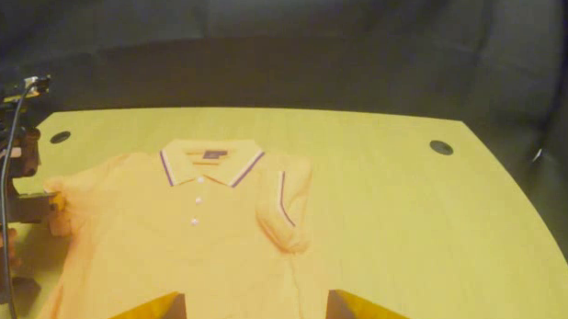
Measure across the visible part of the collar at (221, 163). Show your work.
Physical size ≈ 14.7 cm
Edges: (162, 162), (254, 164)
Size in the image = sqrt((254 - 162)^2 + (164 - 162)^2) = 92 px
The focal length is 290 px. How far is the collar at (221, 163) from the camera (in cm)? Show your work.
Depth = focal length * physical size / size in the image = 290 * 14.7 / 92 = 46.3 cm
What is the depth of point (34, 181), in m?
0.41
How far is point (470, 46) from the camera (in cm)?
49.2
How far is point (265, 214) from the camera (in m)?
0.33
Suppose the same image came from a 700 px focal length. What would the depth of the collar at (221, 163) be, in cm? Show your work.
Depth = focal length * physical size / size in the image = 700 * 14.7 / 92 = 111.8 cm
